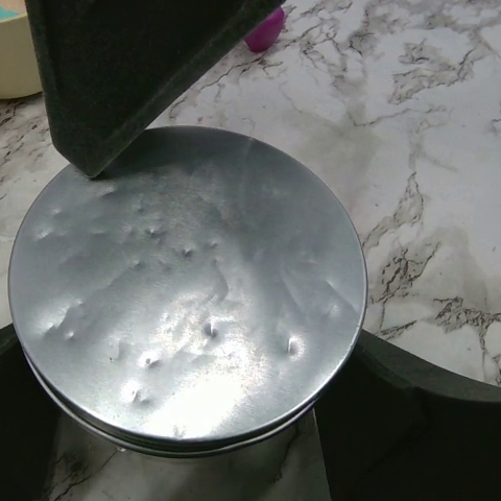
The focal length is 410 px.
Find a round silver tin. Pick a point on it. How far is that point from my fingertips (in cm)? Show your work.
Where the fingertips would meet: pixel (188, 307), depth ≈ 14.9 cm
Round silver tin: pixel (188, 282), depth ≈ 8.9 cm
Ahead = object depth - fingertip depth = 8.9 - 14.9 = -6.0 cm
Right of the fingertips ≈ 0.3 cm
Down from the fingertips ≈ -1.3 cm
Straight-line distance = √(ahead² + right² + down²) = √((-6.0)² + 0.3² + (-1.3)²) = 6.1 cm
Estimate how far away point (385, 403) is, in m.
0.078
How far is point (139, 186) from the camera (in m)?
0.102
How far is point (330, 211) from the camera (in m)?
0.101
